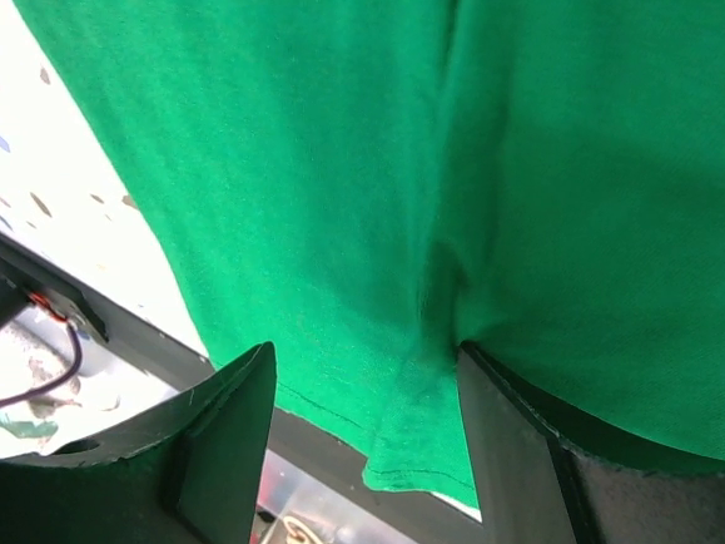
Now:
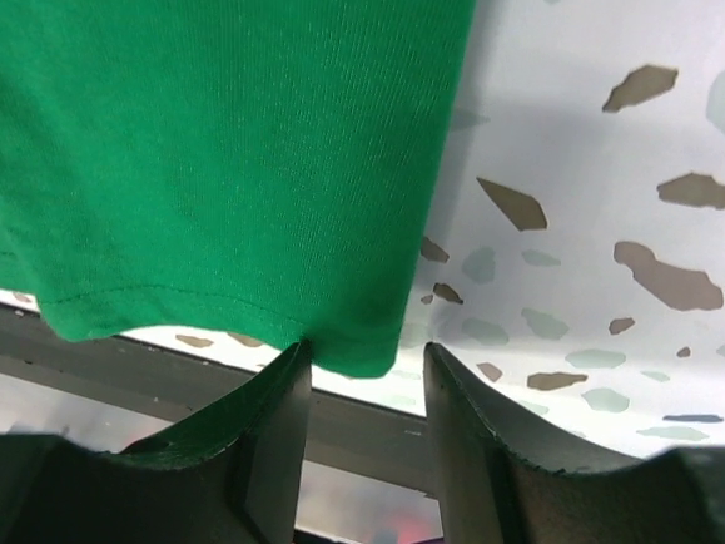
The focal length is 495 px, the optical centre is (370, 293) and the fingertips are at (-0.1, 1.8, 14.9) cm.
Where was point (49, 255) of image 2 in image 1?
[395, 452]
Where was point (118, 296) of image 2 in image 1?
[416, 474]
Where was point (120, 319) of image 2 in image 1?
[408, 483]
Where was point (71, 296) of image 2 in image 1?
[391, 471]
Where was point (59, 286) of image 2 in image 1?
[388, 466]
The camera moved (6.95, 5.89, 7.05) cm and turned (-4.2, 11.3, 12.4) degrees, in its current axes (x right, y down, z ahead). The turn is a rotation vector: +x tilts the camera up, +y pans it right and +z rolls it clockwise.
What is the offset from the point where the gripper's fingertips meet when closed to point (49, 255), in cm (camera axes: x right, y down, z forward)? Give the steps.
In image 1: (395, 452)
Lens distortion: small
With the camera's turn undone = (395, 452) rotated by (4.2, -11.3, -12.4) degrees = (327, 415)
Disparity in x = 327 - 49 = 278 px
Pixels from centre = 327 - 370 = -43 px
Depth = (focal length * move right - pixels from centre * move ahead) / disparity = (495 * 6.95 - (-43) * 7.05) / 278 = (3440.25 - (-303.15)) / 278 = 3743.4 / 278 = 13.5 cm
Right of the camera ≈ -8.9 cm
Down from the camera ≈ -1.1 cm
Offset = (right, down, depth) - fingertips = (-8.9, -1.1, 13.5) - (-0.1, 1.8, 14.9) = (-8.8, -2.9, -1.4) cm
Would closing now pinch that exact spot? no
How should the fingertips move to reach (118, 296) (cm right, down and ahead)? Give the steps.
In image 1: (416, 474)
Lens distortion: small
With the camera's turn undone = (416, 474) rotated by (4.2, -11.3, -12.4) degrees = (352, 430)
Disparity in x = 352 - 118 = 234 px
Pixels from centre = 352 - 370 = -18 px
Depth = (focal length * move right - pixels from centre * move ahead) / disparity = (495 * 6.95 - (-18) * 7.05) / 234 = (3440.25 - (-126.9)) / 234 = 3567.15 / 234 = 15.2 cm
Right of the camera = (x - centre x) * depth / focal length = (118 - 370) * 15.2 / 495 = -7.7 cm
Down from the camera = (y - centre y) * depth / focal length = (296 - 293) * 15.2 / 495 = 0.1 cm
Offset = (right, down, depth) - fingertips = (-7.7, 0.1, 15.2) - (-0.1, 1.8, 14.9) = (-7.6, -1.7, 0.3) cm
Would closing now pinch that exact spot? no
